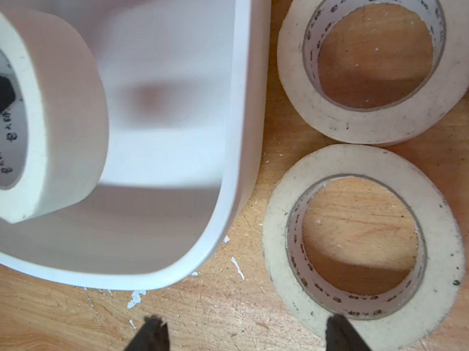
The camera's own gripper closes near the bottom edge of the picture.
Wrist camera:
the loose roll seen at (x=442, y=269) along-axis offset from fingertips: 6.5 cm
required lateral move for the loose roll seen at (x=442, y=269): right
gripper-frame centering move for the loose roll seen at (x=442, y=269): right: 10.6 cm, down: 4.1 cm
